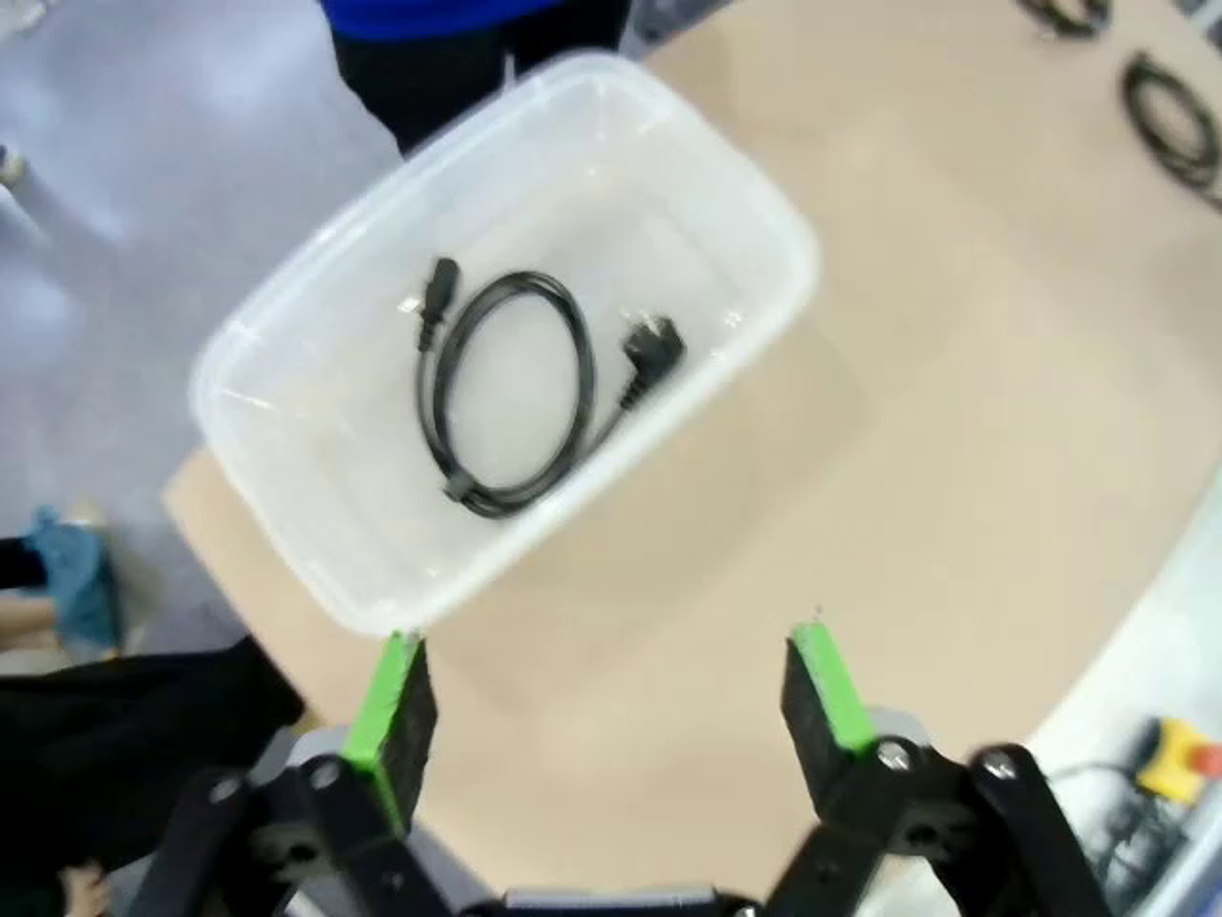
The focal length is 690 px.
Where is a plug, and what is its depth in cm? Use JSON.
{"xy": [655, 348], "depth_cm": 42.1}
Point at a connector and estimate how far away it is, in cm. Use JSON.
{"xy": [440, 295], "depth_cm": 42.9}
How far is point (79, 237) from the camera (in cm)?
147.2
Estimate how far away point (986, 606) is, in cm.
44.5
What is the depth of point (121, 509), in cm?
138.4
